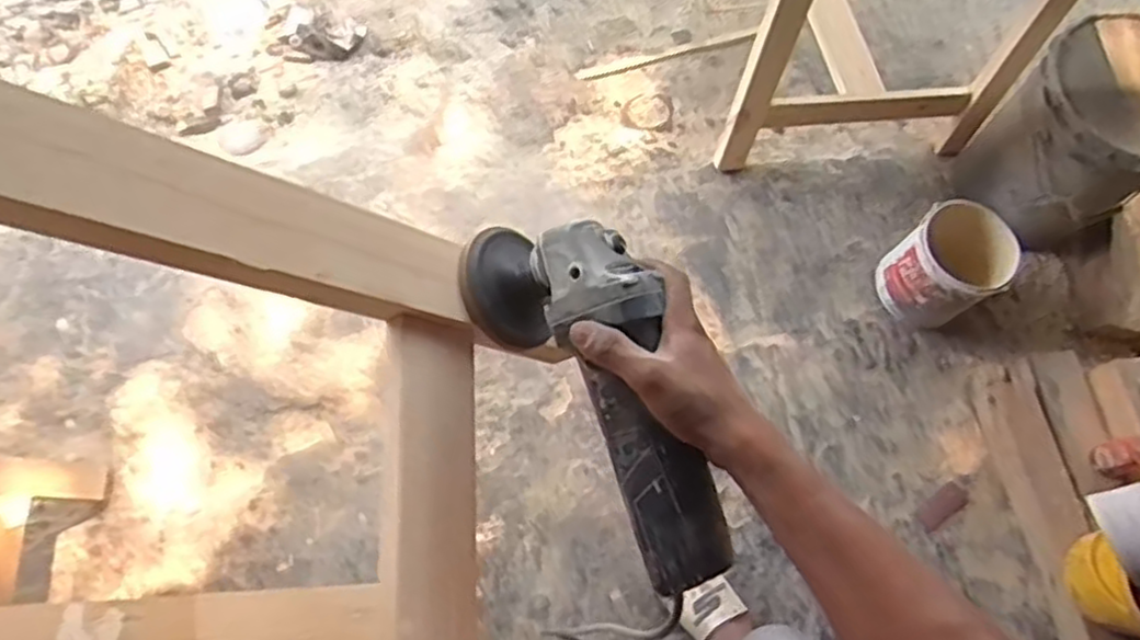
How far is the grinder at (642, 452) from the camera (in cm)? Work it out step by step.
Edge pixels: (496, 228), (727, 570)
Actual size ~ 27.9 cm
Size in pixels = sqrt((727 - 496)**2 + (570 - 228)**2) = 413 px
Focal length ~ 790 px
Distance = focal length * actual size / size in pixels = 790 * 27.9 / 413 = 53.4 cm
